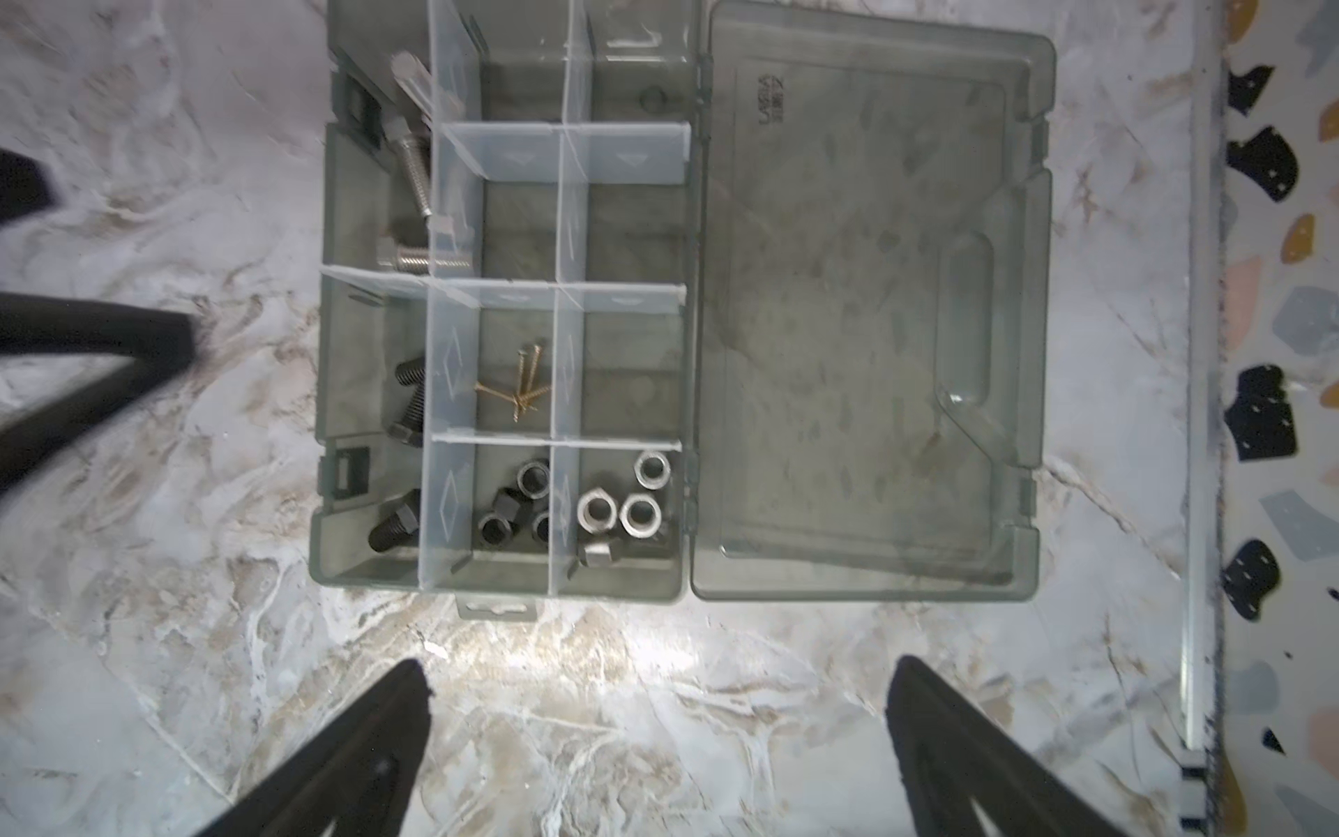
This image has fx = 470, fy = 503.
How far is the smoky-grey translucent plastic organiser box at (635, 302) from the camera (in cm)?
26.4
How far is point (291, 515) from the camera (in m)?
0.296
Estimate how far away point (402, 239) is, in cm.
29.2
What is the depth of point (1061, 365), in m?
0.278
